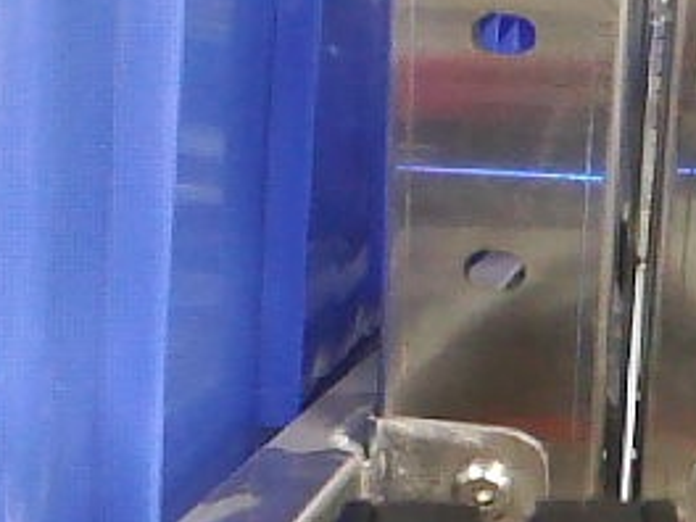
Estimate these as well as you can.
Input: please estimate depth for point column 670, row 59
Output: 10.0 inches
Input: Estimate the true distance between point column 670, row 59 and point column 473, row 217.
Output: 2.0 inches
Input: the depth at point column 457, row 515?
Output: 4.3 inches
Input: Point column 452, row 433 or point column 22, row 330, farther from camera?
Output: point column 452, row 433
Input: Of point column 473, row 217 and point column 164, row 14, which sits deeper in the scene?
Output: point column 473, row 217
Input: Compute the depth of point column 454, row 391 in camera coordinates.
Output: 11.0 inches
